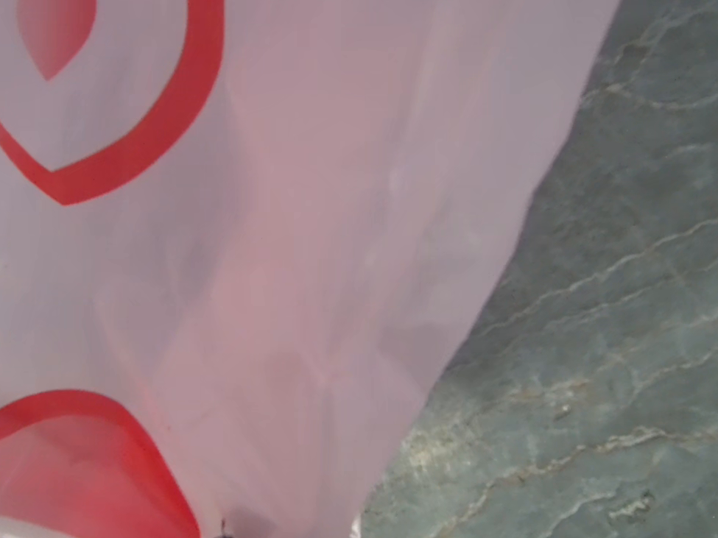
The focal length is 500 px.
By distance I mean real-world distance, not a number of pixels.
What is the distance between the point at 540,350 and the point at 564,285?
15 millimetres

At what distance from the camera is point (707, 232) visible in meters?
0.132

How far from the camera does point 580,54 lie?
122mm

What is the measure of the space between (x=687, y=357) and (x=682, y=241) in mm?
26

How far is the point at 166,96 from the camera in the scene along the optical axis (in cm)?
10.5

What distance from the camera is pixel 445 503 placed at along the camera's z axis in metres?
0.133

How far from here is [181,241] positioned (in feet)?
0.361

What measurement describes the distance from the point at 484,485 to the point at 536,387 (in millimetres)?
27

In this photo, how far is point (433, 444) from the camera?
0.130 m

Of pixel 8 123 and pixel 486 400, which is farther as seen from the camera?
pixel 486 400

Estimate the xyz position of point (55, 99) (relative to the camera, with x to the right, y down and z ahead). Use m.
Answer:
(-0.068, -0.036, 0.101)

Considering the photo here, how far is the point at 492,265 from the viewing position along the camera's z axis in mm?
126

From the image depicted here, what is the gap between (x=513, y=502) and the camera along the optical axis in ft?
0.444

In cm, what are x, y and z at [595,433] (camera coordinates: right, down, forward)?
(5.6, 3.8, 13.6)

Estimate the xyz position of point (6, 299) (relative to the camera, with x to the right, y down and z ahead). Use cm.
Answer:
(-8.5, 0.7, 10.5)

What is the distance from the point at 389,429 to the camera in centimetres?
12.7

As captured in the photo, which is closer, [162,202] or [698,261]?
[162,202]

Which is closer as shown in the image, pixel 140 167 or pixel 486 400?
pixel 140 167

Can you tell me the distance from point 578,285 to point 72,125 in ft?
0.401

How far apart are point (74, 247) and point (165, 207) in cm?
2.4
